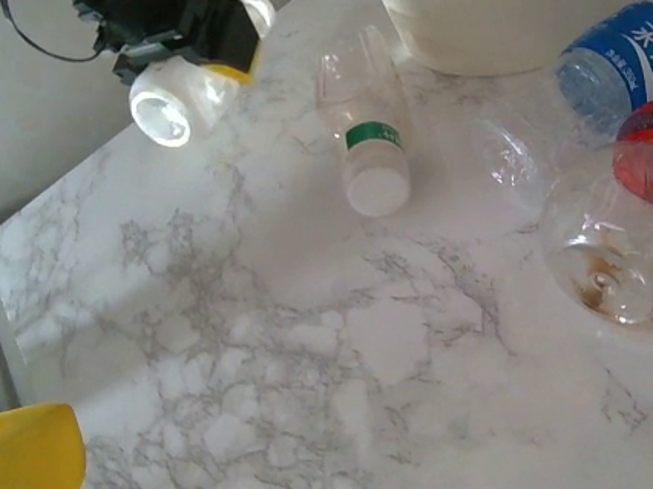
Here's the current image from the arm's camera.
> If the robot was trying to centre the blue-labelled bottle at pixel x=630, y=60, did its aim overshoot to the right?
No
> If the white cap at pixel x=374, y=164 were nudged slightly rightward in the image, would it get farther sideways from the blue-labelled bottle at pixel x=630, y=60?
No
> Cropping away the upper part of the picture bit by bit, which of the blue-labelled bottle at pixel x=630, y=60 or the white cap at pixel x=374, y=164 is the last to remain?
The white cap
